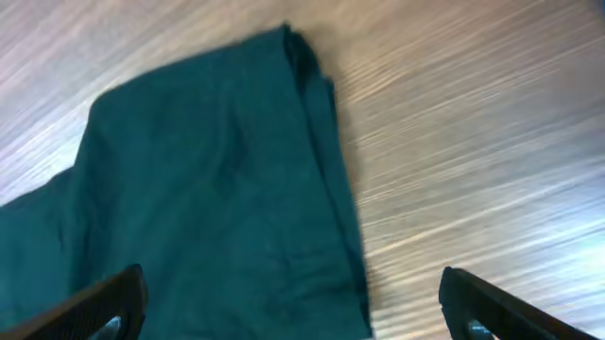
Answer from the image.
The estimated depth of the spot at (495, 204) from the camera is 23.4cm.
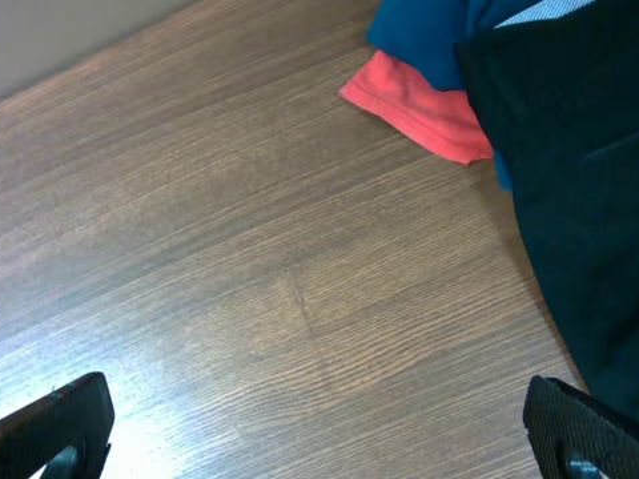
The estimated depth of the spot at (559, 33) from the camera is 29.4cm.
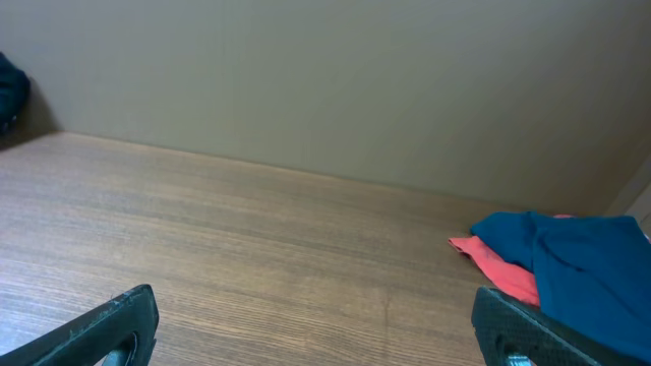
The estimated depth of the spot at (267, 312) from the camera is 32.4cm.
